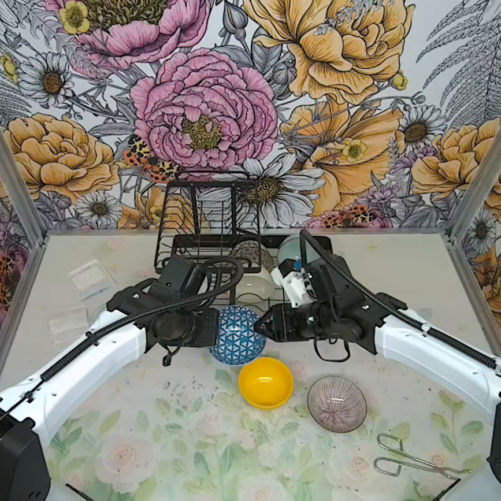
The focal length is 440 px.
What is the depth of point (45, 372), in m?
0.482
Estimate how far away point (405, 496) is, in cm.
80.9
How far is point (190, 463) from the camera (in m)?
0.845
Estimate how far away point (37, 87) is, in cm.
95.2
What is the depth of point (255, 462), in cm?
84.3
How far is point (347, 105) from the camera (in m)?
0.995
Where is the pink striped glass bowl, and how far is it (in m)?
(336, 403), 0.907 m
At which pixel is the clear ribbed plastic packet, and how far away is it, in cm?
(71, 319), 106.0 cm
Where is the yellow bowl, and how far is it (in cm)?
(266, 383), 92.1 cm
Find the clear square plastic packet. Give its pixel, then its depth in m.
(92, 282), 1.120 m
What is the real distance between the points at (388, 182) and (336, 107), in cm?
27.9
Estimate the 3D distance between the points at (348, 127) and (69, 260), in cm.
78.8
